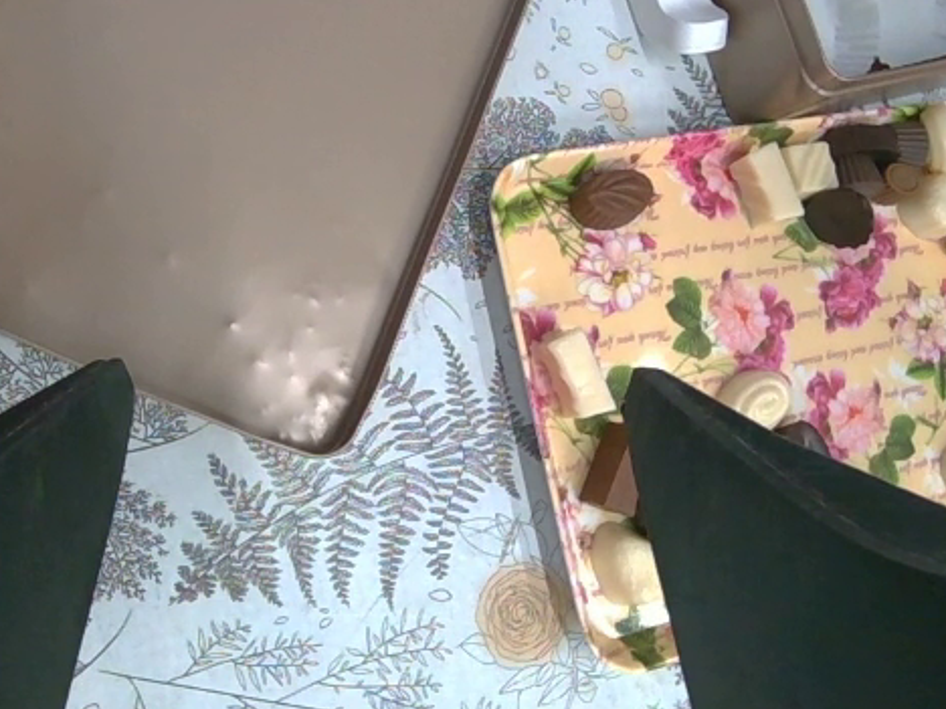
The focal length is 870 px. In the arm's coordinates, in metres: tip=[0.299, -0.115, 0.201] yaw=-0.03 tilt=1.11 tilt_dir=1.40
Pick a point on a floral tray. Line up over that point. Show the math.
Floral tray: at (708, 297)
Where the gripper would land: (248, 425)
Gap right in the picture ≈ 0.201 m
Gap up in the picture ≈ 0.059 m
Picture right, in the arm's axes = (cos(yaw), sin(yaw)) = (cos(-0.03), sin(-0.03)) = (1.000, -0.030)
Picture up, in the arm's axes = (-sin(yaw), cos(yaw)) = (0.030, 1.000)
Move = gap right × picture right + gap up × picture up = 0.201 × (1.000, -0.030) + 0.059 × (0.030, 1.000) = (0.203, 0.053) m
Goal = tip + move = (0.299, -0.115) + (0.203, 0.053) = (0.502, -0.062) m
Distance to move = √(0.203² + 0.053²) = 0.210 m
Lined up before the move (within 0.02 m)? 0.210 ≥ 0.02, so no
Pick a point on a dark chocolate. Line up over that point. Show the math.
Dark chocolate: at (839, 211)
Where the gripper would land: (248, 425)
Gap right in the picture ≈ 0.266 m
Gap up in the picture ≈ 0.101 m
Picture right, in the arm's axes = (cos(yaw), sin(yaw)) = (cos(-0.03), sin(-0.03)) = (1.000, -0.030)
Picture up, in the arm's axes = (-sin(yaw), cos(yaw)) = (0.030, 1.000)
Move = gap right × picture right + gap up × picture up = 0.266 × (1.000, -0.030) + 0.101 × (0.030, 1.000) = (0.269, 0.093) m
Goal = tip + move = (0.299, -0.115) + (0.269, 0.093) = (0.568, -0.022) m
Distance to move = √(0.269² + 0.093²) = 0.285 m
Lined up before the move (within 0.02 m)? 0.285 ≥ 0.02, so no
